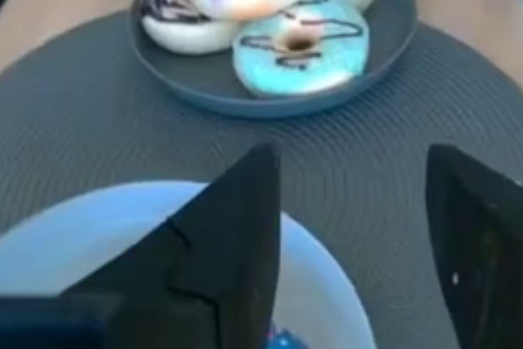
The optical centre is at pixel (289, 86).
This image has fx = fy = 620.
Prompt: Please provide the camera-relative position of the small blue donut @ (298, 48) as an (x, y, z) triple in millimetres, using the convention x right, y down, z forward.
Response: (6, -23, 373)

